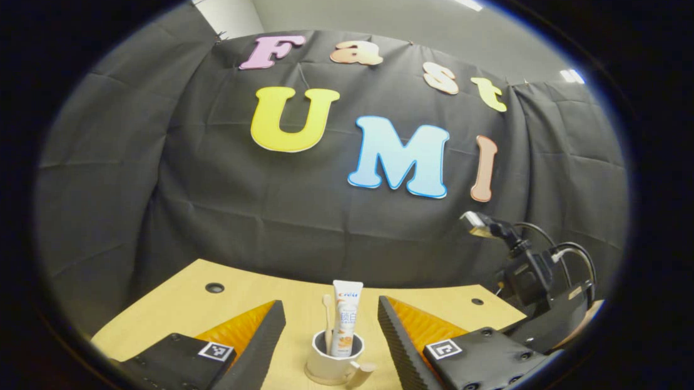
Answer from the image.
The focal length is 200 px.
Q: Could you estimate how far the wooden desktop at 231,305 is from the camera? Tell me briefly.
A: 0.397 meters.
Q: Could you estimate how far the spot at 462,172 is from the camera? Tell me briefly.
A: 0.820 meters.
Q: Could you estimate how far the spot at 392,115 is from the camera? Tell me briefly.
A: 0.829 meters.
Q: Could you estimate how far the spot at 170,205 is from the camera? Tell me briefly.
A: 0.676 meters.
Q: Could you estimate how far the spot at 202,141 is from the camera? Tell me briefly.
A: 0.708 meters.
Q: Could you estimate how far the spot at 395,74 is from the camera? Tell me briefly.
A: 0.840 meters.
